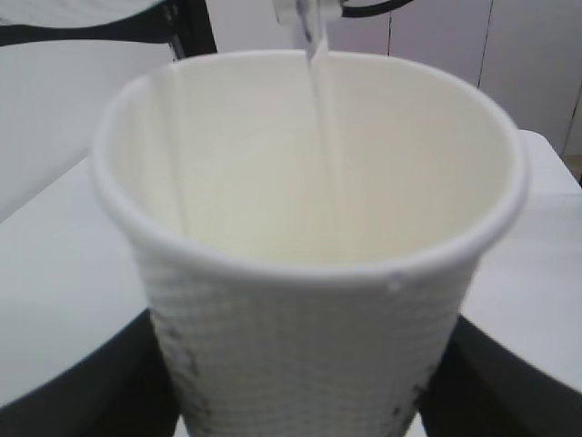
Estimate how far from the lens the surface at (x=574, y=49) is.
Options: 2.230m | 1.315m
1.315m

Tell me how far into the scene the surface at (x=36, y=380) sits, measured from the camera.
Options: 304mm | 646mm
304mm

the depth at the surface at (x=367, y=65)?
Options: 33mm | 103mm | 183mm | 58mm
103mm

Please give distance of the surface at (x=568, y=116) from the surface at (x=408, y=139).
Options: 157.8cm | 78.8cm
157.8cm

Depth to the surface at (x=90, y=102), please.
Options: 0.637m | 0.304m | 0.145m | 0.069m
0.637m

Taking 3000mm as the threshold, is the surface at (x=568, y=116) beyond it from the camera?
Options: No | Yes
No

